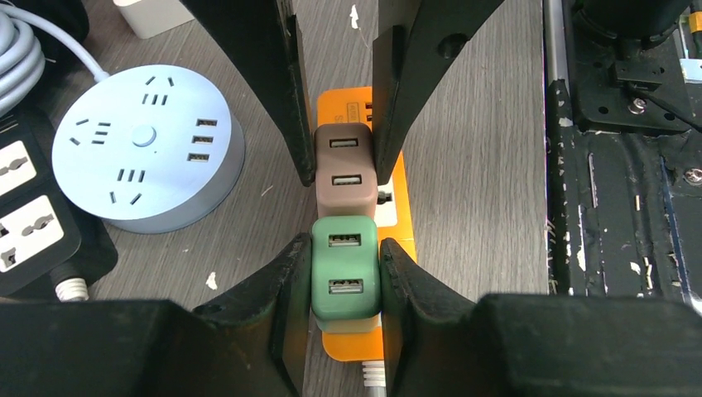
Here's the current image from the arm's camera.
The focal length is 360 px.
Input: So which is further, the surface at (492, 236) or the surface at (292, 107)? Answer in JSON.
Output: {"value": "surface at (492, 236)"}
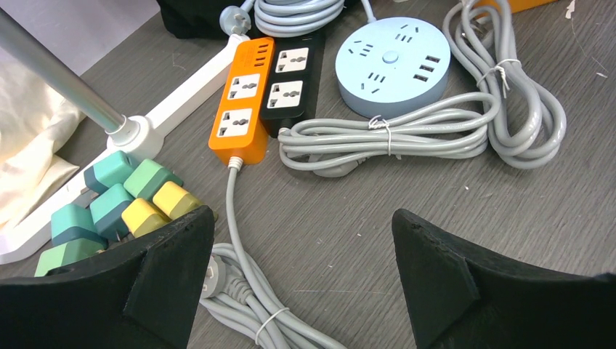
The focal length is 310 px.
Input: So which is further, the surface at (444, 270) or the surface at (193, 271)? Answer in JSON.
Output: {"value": "surface at (193, 271)"}
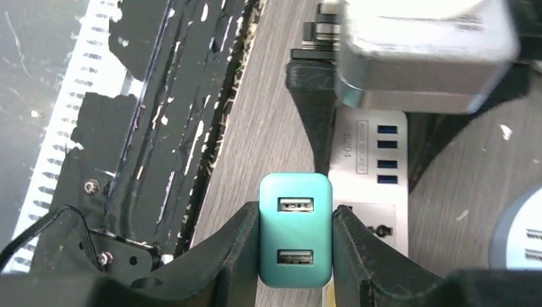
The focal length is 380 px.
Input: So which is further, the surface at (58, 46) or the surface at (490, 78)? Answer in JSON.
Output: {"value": "surface at (58, 46)"}
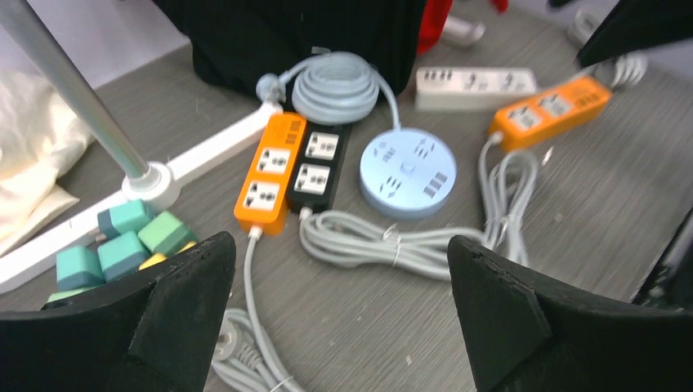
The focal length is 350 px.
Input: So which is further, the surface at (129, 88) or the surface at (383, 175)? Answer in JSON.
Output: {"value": "surface at (129, 88)"}
